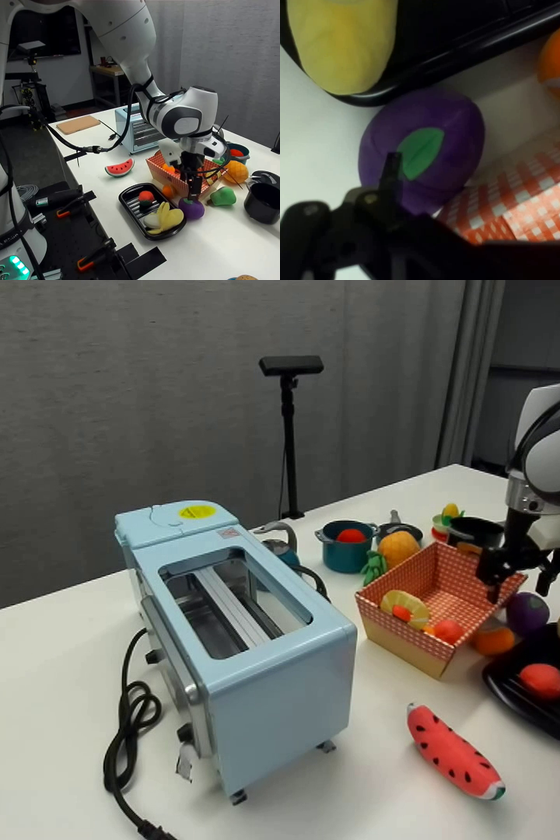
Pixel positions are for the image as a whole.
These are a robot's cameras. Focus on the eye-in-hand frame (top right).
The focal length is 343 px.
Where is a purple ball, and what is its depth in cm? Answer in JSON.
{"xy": [425, 138], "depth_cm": 17.6}
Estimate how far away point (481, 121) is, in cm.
19.0
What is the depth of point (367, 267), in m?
0.116
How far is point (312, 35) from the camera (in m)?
0.162
